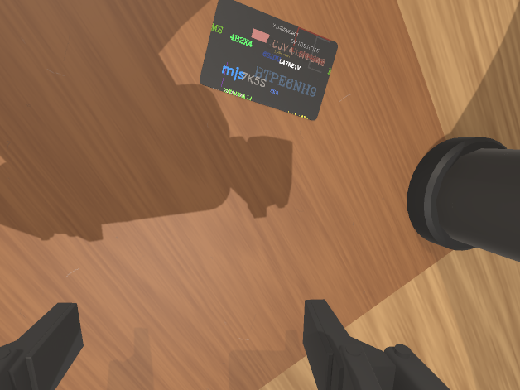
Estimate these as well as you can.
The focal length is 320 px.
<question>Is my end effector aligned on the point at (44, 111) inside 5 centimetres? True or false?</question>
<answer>false</answer>
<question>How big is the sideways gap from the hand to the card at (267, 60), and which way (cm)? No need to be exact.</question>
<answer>4 centimetres to the right</answer>
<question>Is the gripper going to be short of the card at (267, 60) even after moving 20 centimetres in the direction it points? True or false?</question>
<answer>false</answer>
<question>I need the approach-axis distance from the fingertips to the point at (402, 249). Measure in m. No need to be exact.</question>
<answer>0.13 metres</answer>
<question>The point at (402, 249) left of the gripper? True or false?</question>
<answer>false</answer>
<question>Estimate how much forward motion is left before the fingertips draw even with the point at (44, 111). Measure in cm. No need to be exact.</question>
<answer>8 centimetres</answer>
